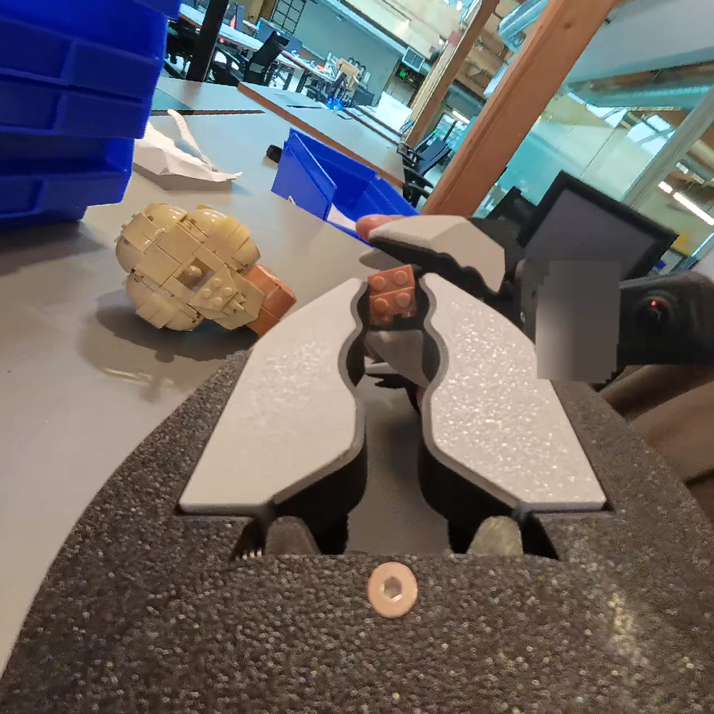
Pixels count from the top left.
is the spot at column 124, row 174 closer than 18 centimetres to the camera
No

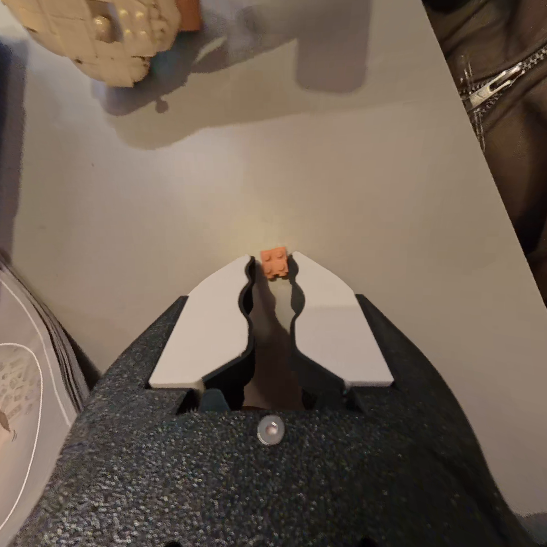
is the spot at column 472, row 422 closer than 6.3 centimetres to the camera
No

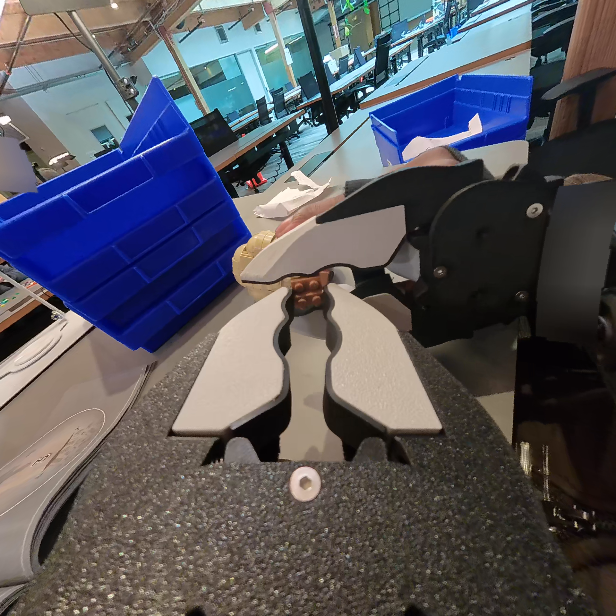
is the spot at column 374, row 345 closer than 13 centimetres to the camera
Yes

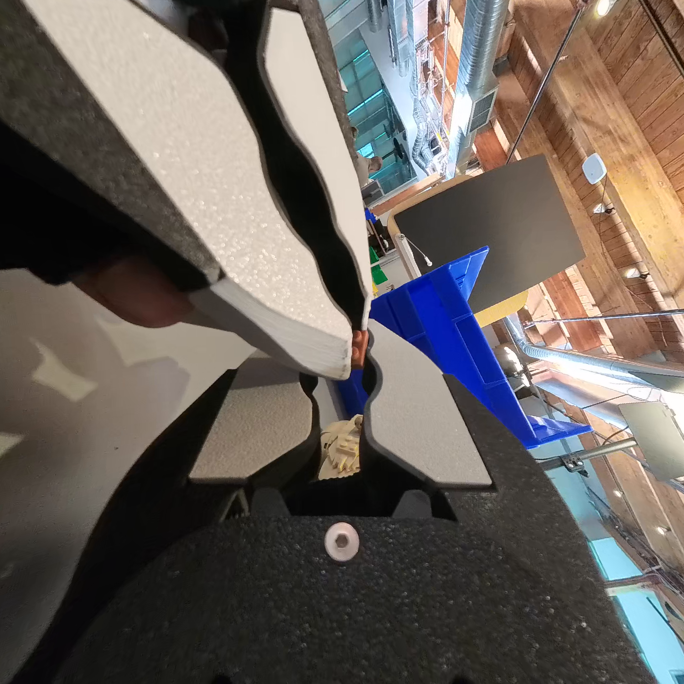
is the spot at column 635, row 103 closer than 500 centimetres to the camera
Yes

